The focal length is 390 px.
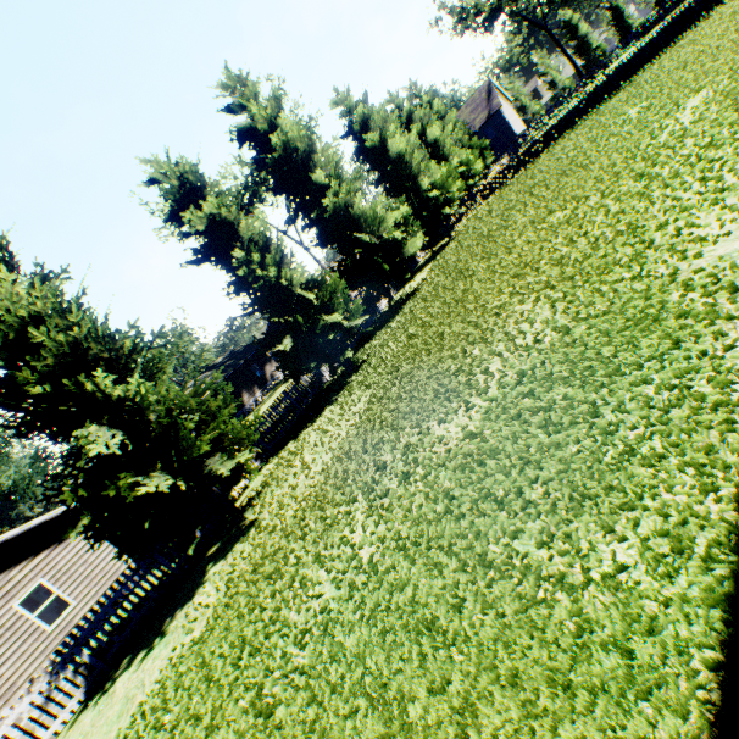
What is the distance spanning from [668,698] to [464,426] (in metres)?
3.95

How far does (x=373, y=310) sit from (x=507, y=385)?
1805 centimetres

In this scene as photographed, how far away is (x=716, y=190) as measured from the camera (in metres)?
5.83

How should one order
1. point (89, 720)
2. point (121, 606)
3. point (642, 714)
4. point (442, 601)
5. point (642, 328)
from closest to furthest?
point (642, 714) < point (442, 601) < point (642, 328) < point (89, 720) < point (121, 606)

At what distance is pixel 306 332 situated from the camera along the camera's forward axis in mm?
15081

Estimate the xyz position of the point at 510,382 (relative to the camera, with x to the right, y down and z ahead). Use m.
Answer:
(2.13, 0.20, 5.91)

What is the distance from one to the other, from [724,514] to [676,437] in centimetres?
74

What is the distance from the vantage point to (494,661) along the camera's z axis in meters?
2.90

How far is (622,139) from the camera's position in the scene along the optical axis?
1289cm

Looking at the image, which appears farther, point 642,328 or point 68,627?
point 68,627

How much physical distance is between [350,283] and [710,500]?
2002 cm

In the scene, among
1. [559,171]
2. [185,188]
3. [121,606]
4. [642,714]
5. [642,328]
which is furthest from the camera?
[559,171]

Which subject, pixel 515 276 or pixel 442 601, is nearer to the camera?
pixel 442 601

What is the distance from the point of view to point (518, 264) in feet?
34.6

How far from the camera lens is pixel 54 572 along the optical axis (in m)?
14.7

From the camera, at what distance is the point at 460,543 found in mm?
4094

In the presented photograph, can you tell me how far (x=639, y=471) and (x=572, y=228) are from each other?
814 centimetres

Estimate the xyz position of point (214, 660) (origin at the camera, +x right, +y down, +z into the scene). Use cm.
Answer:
(-235, 440, 584)

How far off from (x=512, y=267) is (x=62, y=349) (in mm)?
11144

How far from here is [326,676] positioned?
4018 mm

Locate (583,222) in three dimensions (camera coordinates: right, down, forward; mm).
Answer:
(5076, -3485, 9314)

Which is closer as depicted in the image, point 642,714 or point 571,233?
point 642,714

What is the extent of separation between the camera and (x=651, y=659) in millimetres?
2243
